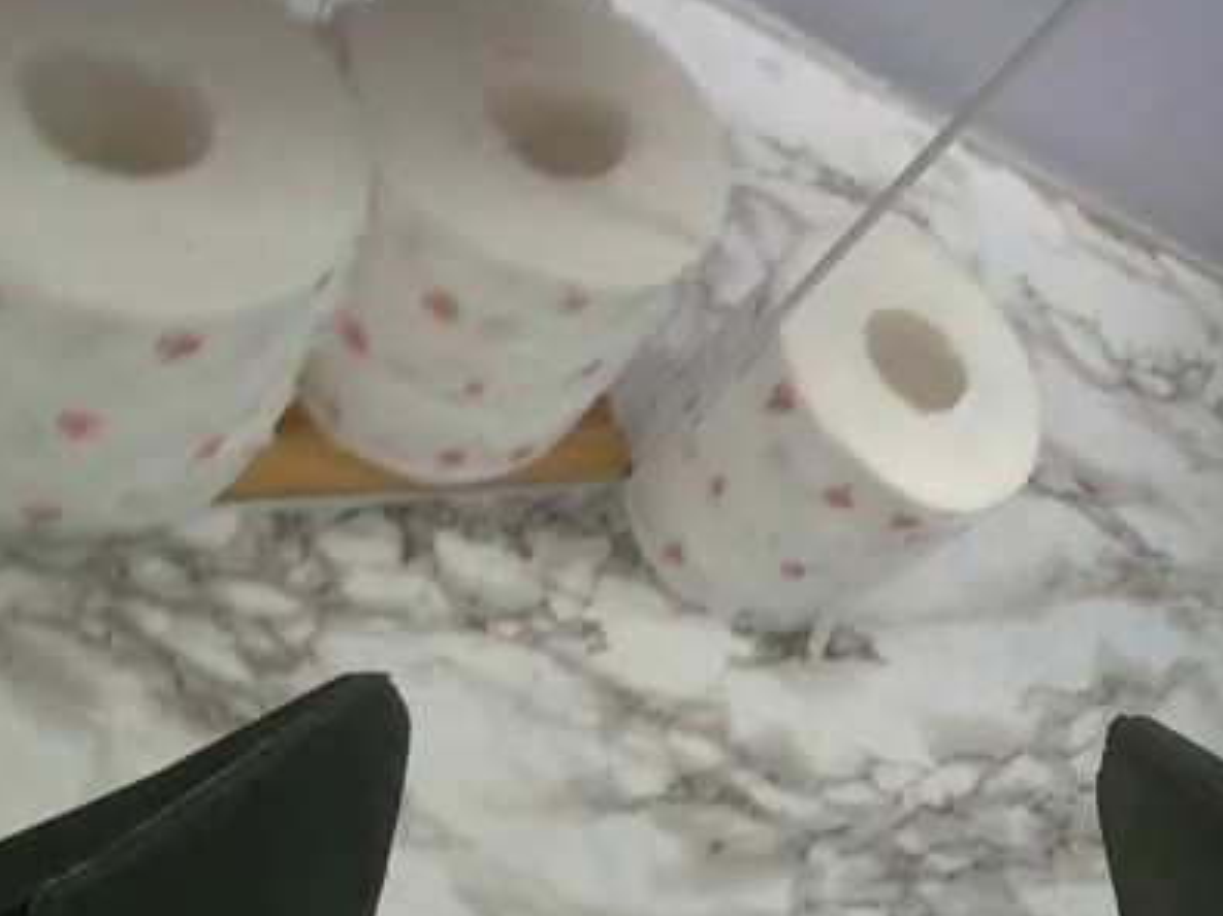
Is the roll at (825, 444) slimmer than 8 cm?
No
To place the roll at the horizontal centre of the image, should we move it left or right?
left
